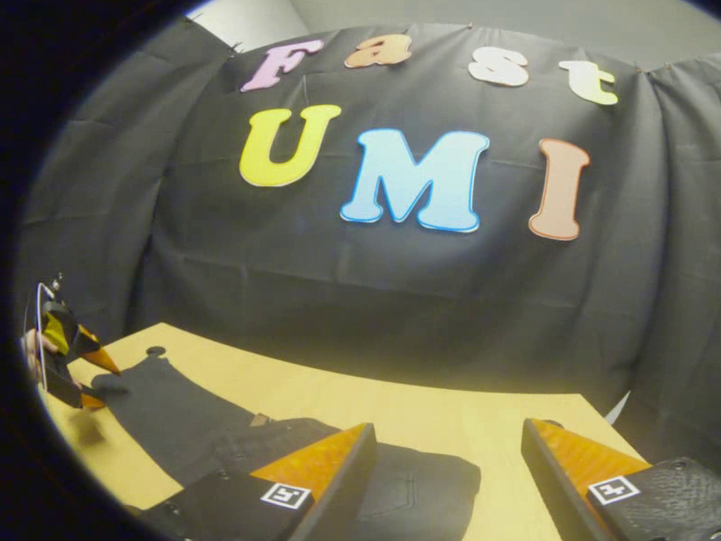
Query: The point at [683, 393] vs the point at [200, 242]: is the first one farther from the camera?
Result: No
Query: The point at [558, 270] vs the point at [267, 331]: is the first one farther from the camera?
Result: No
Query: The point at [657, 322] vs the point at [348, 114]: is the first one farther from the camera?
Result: No
